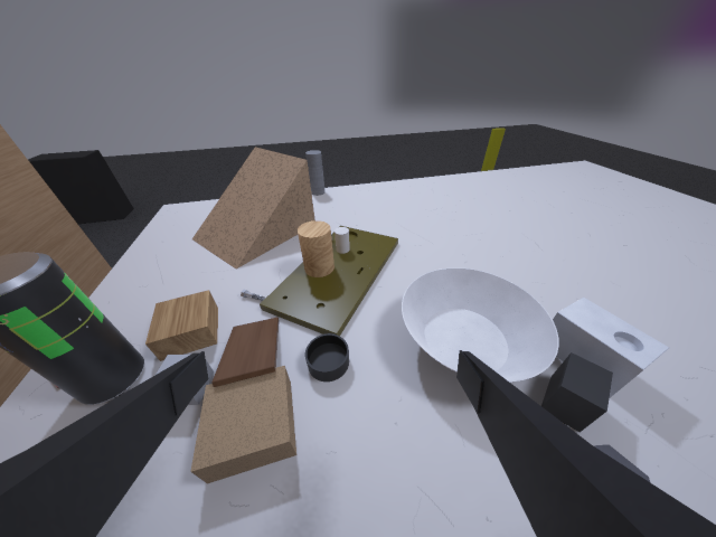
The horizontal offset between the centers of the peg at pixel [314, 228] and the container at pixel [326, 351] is 14.1cm.
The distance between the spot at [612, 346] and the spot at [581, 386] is 5.2cm.
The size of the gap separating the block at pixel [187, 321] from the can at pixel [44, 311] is 1.2cm.
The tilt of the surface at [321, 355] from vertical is 90°.
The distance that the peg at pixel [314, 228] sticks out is 6.2cm.
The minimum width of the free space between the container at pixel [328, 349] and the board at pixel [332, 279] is 0.7cm.
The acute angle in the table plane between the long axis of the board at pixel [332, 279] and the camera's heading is 26°.
